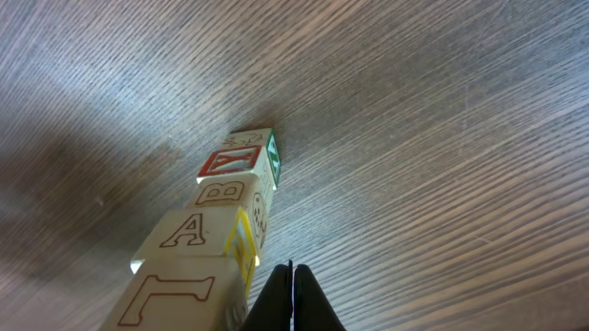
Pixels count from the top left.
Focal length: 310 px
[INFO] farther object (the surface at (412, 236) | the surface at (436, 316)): The surface at (436, 316).
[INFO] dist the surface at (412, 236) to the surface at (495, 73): 124 mm.
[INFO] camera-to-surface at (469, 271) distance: 248 mm.
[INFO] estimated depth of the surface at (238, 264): 100 mm.
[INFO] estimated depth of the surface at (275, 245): 249 mm.
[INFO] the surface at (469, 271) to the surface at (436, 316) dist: 59 mm.
